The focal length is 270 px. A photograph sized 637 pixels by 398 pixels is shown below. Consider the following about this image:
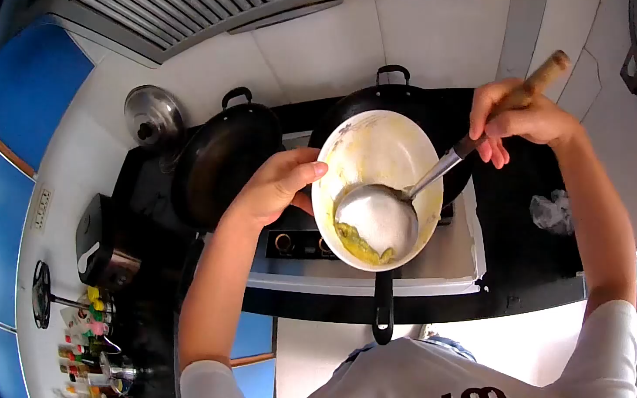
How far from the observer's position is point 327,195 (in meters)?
0.317

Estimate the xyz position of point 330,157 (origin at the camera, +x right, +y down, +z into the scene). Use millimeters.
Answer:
(14, -48, 310)

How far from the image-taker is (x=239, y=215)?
287mm

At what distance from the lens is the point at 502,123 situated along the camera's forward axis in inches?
7.15

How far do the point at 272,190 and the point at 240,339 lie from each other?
1.255 meters

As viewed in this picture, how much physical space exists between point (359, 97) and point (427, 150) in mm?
288

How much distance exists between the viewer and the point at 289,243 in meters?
0.613

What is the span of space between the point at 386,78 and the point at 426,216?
0.441m

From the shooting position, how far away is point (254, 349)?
121.9 cm

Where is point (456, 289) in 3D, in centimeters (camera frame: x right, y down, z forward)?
(28.3, 19.3, 48.4)

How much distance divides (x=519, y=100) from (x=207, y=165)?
64.2 cm

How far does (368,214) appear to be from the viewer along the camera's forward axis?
0.328m

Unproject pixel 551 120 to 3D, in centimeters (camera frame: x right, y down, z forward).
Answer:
(20.9, -7.4, 16.6)

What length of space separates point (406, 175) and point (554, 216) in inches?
16.14

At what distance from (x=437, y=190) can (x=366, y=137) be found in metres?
0.131

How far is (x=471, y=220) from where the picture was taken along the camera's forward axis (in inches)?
20.18

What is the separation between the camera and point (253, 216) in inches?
11.50

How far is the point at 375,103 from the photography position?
0.571m
